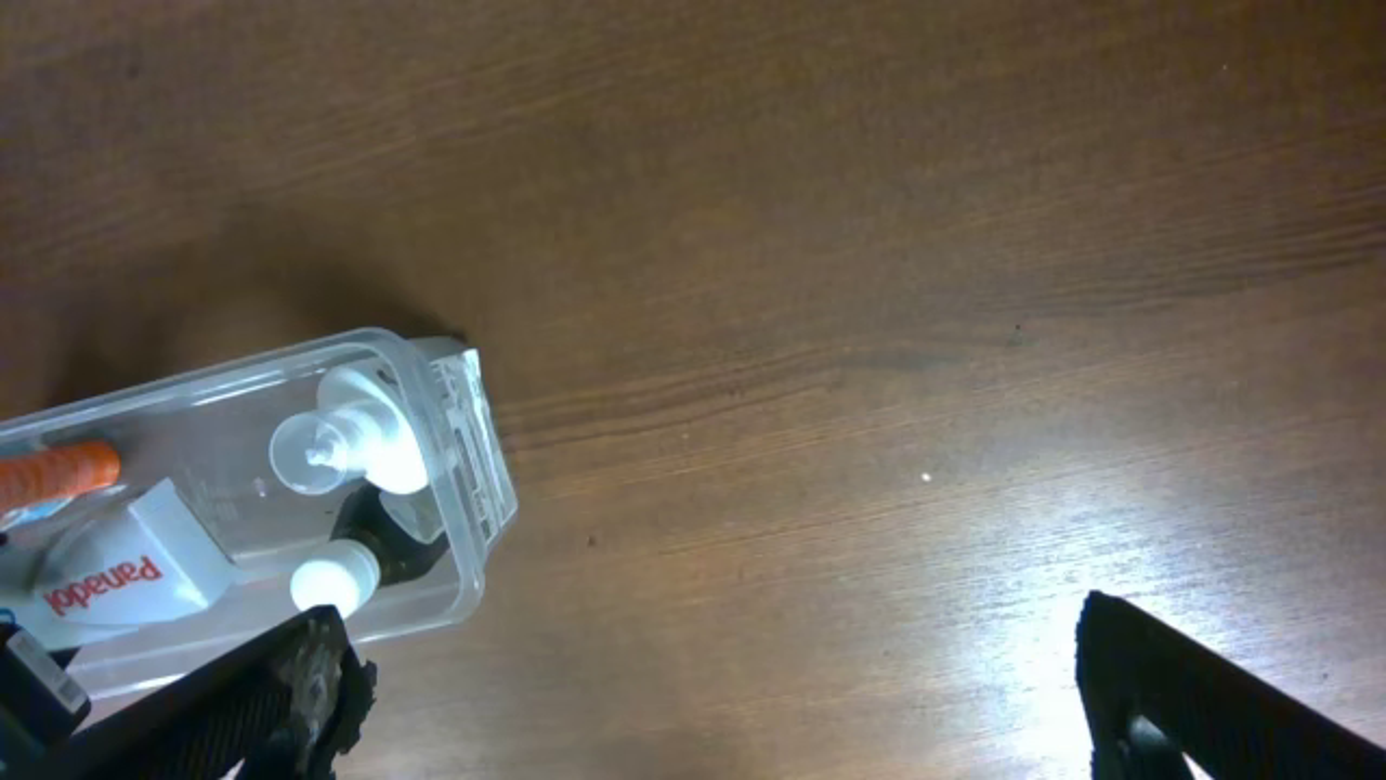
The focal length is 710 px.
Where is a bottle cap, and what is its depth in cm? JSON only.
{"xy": [334, 581], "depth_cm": 28.8}
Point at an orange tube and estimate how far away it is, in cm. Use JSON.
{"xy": [74, 469], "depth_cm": 38.4}
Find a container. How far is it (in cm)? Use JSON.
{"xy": [189, 425], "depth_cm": 40.7}
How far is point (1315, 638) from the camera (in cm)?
37.7
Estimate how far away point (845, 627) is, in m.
0.396
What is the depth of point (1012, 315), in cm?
36.2
